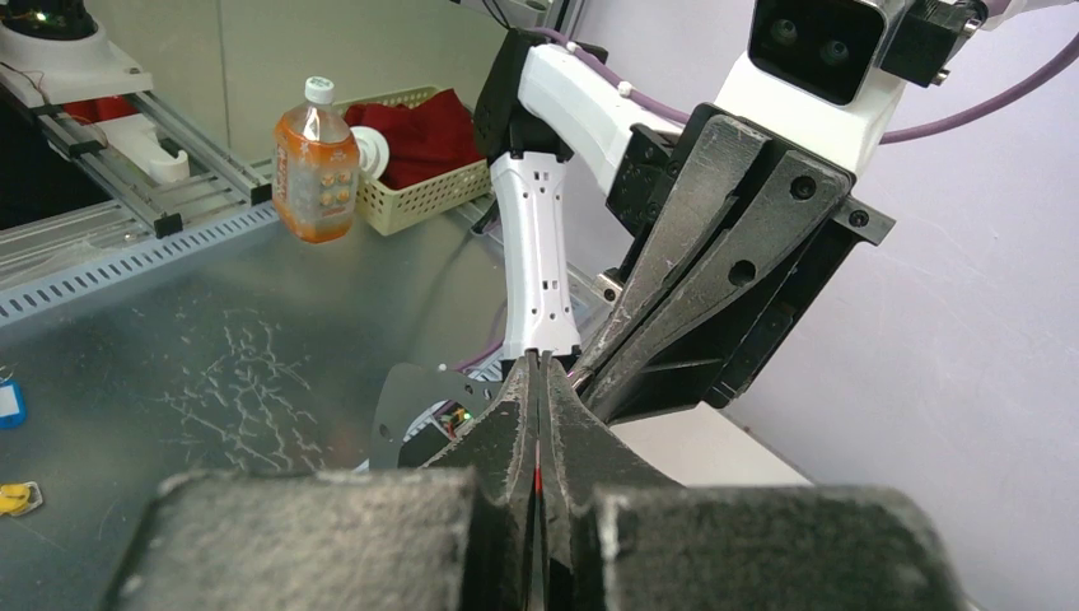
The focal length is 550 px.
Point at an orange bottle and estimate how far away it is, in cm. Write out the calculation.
Pixel: (316, 175)
Endpoints: (315, 242), (319, 77)
Size in pixels = sqrt((319 - 315)^2 + (242 - 77)^2) = 165 px
Actual size: about 19.9 cm
Depth = focal length * actual size / size in pixels = 550 * 19.9 / 165 = 66.3 cm
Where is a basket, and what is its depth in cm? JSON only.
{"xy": [391, 209], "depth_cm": 72.5}
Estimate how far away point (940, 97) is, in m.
0.517
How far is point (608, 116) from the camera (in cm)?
37.2
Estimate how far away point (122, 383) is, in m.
0.511
